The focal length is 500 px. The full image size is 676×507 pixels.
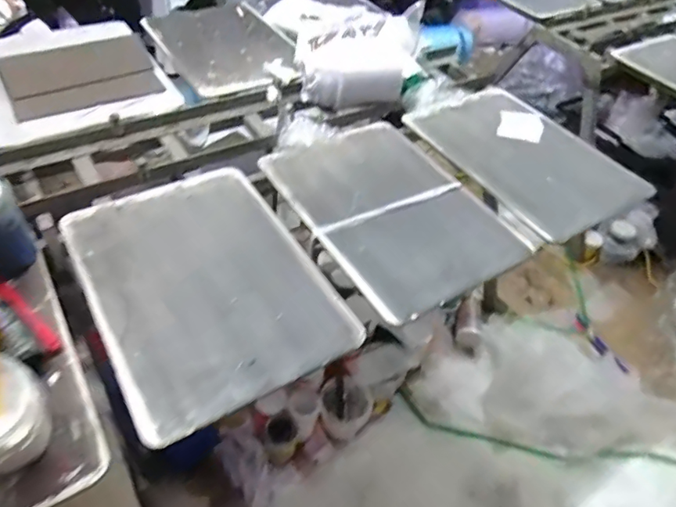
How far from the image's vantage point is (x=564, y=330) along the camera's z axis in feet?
6.519

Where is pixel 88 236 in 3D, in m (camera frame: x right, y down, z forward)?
(-0.524, -0.035, 1.013)

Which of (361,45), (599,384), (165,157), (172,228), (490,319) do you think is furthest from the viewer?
(490,319)

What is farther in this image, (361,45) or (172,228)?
(361,45)

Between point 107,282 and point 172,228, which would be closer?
point 107,282

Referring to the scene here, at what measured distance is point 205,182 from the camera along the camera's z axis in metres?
1.135

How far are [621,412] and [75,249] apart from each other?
1.772 m

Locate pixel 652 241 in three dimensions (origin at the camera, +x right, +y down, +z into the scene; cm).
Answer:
(134.5, -5.2, 220.8)

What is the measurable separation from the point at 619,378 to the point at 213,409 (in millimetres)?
1643

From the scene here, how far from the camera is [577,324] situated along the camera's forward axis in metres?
2.018

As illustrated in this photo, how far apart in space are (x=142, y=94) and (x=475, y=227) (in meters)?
1.001

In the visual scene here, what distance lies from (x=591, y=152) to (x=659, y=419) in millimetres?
1018

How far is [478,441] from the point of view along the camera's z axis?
5.544 ft

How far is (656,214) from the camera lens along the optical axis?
2.332m

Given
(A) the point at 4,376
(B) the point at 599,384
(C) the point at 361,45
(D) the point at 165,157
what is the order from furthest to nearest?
(B) the point at 599,384
(C) the point at 361,45
(D) the point at 165,157
(A) the point at 4,376

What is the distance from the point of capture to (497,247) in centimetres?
105.8

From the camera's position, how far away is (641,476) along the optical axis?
1.626m

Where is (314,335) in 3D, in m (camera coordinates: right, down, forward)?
(-0.044, 0.147, 0.889)

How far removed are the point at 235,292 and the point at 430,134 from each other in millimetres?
765

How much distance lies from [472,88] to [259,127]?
2.283 ft

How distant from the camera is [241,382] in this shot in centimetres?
81.5

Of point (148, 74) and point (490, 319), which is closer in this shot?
point (148, 74)

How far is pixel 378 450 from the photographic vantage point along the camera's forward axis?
157.8cm
